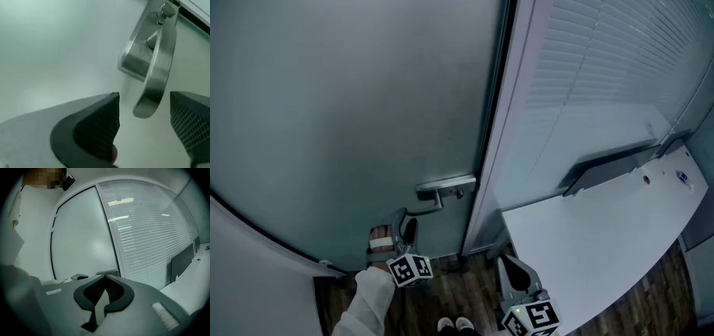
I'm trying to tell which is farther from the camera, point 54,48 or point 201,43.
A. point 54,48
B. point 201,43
B. point 201,43
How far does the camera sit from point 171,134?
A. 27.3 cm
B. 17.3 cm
B. 17.3 cm
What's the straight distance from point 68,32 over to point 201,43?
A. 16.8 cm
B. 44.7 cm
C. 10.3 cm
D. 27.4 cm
D. 27.4 cm
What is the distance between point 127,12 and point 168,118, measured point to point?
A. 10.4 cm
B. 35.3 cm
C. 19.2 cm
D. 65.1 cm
C. 19.2 cm
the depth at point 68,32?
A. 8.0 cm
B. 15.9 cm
B. 15.9 cm
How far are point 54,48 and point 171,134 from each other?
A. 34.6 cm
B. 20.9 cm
B. 20.9 cm
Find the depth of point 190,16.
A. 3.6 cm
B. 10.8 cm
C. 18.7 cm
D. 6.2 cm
C. 18.7 cm
